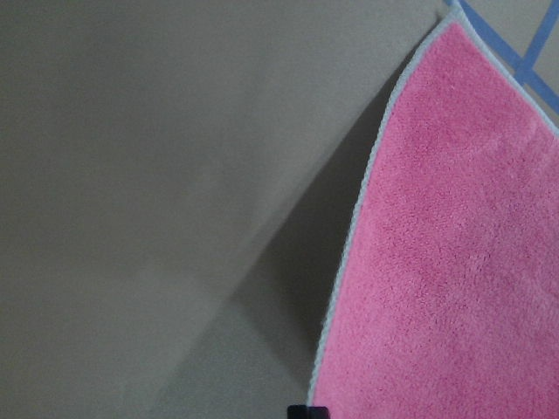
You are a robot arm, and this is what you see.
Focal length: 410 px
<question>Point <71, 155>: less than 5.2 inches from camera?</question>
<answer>No.</answer>
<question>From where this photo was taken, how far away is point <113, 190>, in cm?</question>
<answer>Approximately 20 centimetres.</answer>
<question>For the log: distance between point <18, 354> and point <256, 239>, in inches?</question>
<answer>Approximately 5 inches.</answer>
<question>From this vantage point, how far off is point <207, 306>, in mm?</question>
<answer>Approximately 215 millimetres.</answer>
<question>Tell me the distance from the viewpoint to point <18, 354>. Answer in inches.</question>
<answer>Approximately 7 inches.</answer>
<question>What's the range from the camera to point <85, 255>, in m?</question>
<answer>Approximately 0.19 metres.</answer>
